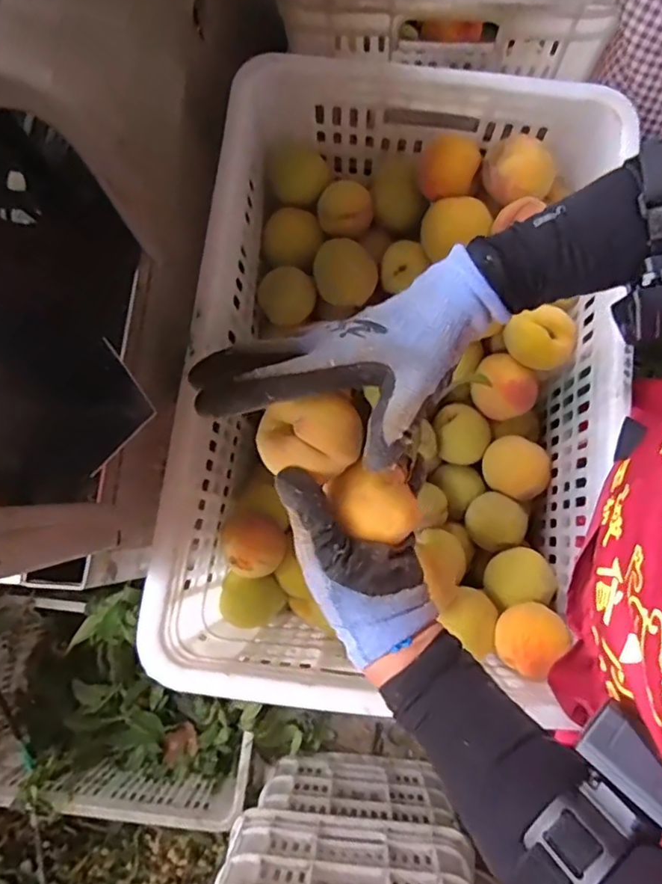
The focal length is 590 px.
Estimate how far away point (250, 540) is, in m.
0.549
